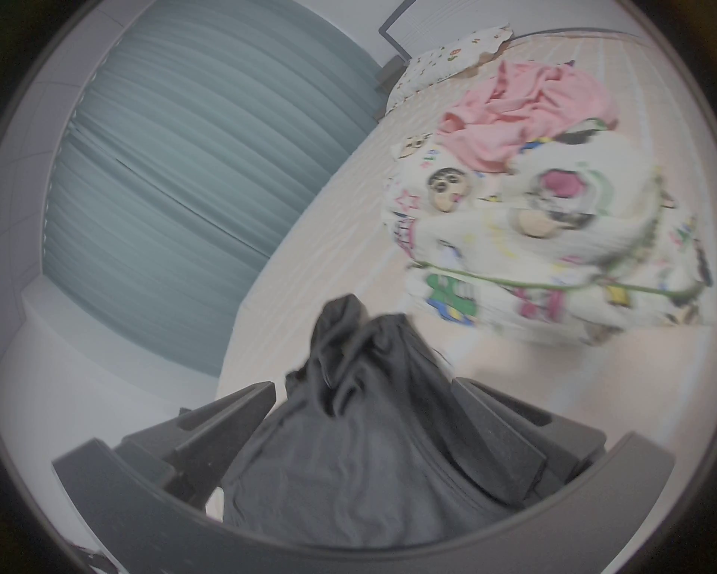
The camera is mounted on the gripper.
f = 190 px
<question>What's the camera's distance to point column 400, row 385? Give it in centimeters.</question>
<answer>13.7</answer>
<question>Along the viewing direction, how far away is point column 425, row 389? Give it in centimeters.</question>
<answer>12.4</answer>
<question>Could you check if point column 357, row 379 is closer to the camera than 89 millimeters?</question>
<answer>no</answer>
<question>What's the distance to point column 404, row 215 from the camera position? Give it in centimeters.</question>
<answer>18.5</answer>
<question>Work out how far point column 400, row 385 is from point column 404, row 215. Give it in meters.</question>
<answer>0.155</answer>
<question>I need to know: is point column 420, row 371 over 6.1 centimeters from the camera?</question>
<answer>yes</answer>
